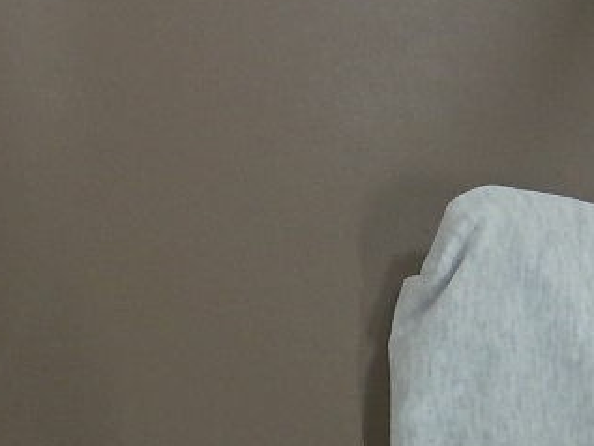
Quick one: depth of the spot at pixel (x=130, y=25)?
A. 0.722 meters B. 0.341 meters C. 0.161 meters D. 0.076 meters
B.
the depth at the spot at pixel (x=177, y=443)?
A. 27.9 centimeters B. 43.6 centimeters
A.
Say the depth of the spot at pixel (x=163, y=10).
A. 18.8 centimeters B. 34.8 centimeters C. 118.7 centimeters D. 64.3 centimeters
B.
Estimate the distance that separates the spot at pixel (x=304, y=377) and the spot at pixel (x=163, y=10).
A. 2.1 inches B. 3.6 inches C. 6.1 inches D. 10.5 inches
C.
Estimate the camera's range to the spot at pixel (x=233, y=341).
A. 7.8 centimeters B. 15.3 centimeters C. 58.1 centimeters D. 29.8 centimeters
D.
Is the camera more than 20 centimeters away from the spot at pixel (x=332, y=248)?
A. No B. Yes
B.
